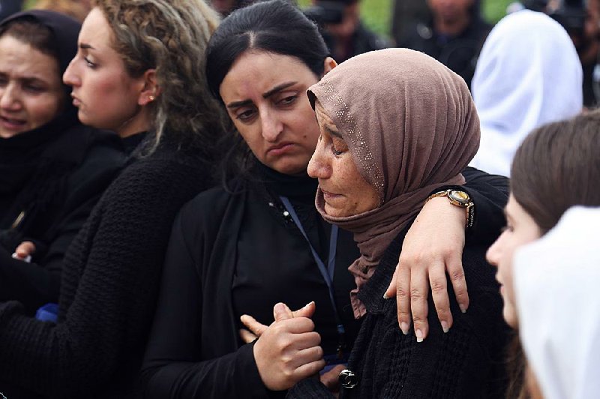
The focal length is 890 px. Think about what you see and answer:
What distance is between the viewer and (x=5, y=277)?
298 centimetres

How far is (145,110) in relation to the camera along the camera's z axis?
10.6 ft

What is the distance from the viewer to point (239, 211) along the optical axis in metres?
2.67

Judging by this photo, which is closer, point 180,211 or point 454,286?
point 454,286

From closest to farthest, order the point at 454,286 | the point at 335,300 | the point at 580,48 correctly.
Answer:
the point at 454,286, the point at 335,300, the point at 580,48

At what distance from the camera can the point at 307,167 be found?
262 centimetres

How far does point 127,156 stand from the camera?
319cm

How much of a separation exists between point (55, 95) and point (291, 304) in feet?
5.12

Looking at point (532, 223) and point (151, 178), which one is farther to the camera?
point (151, 178)

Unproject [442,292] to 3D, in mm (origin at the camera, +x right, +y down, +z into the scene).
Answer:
(321, 209, 2006)

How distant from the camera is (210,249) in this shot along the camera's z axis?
261 centimetres

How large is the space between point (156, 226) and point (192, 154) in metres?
0.37

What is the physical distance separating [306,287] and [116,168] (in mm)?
1048

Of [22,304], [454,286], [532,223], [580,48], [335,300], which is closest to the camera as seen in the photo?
[532,223]

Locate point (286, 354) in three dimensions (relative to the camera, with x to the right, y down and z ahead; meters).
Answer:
(-0.04, 0.41, 2.33)

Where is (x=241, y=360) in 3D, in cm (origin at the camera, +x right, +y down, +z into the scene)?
(-16, 44, 241)

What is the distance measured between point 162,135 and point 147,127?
230 millimetres

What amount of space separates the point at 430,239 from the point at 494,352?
30cm

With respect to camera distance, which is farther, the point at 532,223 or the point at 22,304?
the point at 22,304

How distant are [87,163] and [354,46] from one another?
13.2 ft

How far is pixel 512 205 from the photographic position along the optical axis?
64.6 inches

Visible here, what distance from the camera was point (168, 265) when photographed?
8.74 ft

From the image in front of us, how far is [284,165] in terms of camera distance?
2.64 metres
